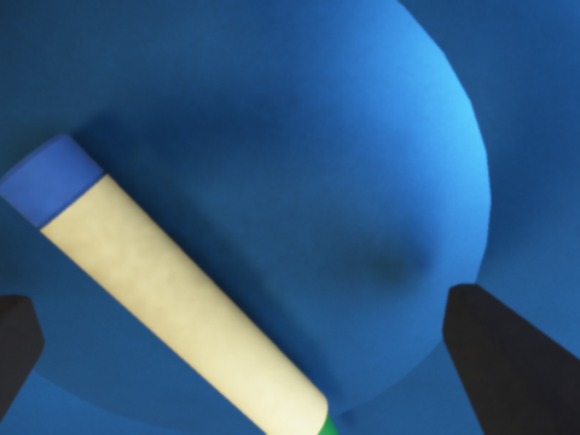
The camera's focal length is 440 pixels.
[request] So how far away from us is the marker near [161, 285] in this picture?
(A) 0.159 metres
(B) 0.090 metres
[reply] (B) 0.090 metres
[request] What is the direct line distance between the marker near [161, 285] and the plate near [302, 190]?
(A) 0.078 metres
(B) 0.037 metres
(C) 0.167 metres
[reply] (B) 0.037 metres
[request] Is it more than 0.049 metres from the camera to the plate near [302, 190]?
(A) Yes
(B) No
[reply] (A) Yes
